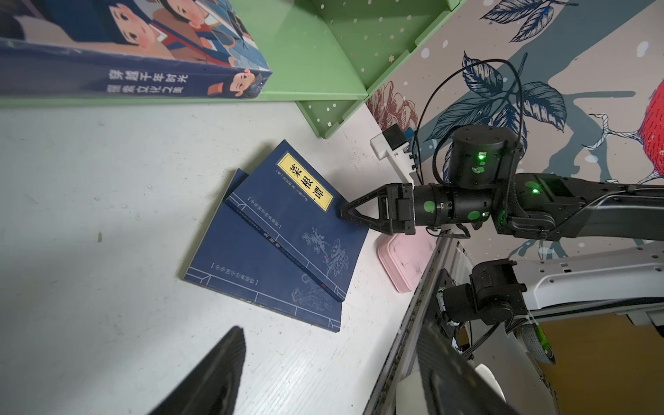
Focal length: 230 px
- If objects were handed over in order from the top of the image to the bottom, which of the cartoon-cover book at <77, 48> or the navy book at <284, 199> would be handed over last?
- the navy book
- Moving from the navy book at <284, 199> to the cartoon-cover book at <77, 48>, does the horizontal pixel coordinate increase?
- no
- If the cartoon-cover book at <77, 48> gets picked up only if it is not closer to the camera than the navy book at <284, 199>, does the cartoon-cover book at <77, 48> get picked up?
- no
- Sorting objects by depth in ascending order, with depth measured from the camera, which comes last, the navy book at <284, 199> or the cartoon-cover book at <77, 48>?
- the navy book
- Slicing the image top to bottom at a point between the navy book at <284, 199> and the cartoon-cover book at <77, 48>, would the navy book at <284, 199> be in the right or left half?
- right
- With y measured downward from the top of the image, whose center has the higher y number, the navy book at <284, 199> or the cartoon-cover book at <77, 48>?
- the navy book
